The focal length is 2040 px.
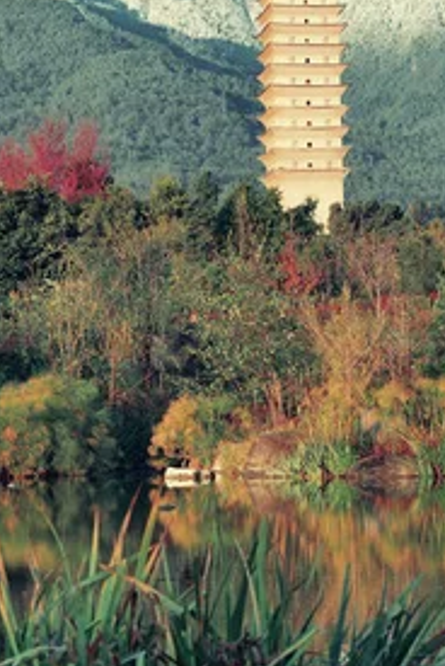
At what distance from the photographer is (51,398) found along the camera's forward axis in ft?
86.6

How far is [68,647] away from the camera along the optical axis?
5.94m

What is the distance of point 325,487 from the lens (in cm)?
2422

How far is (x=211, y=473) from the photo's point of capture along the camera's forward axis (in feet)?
85.9

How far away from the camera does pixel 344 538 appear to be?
18284 millimetres

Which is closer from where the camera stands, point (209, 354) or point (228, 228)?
point (209, 354)

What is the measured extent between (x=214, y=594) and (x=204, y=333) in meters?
22.1

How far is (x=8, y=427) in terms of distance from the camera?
26.3m

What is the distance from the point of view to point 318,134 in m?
50.1

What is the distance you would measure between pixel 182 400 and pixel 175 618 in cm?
2101

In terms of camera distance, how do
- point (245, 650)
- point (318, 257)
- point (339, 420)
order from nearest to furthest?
1. point (245, 650)
2. point (339, 420)
3. point (318, 257)

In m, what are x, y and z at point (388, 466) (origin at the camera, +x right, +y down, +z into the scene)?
(2.05, 1.65, 25.20)

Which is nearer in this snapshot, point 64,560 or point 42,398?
point 64,560

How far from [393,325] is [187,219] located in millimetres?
8785

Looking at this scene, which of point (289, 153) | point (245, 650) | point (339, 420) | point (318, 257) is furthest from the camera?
point (289, 153)

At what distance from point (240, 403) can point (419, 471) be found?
3132 mm

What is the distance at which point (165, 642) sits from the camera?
6015mm

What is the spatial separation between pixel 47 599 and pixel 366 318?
2137 centimetres

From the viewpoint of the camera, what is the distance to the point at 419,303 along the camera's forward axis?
29450 mm

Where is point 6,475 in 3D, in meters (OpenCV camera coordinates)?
(-2.81, 1.85, 26.44)

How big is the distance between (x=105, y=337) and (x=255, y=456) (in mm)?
4256

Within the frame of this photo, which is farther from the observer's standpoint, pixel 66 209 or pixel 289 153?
pixel 289 153

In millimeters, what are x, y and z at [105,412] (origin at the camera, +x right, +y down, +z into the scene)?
(-1552, 1056, 26947)
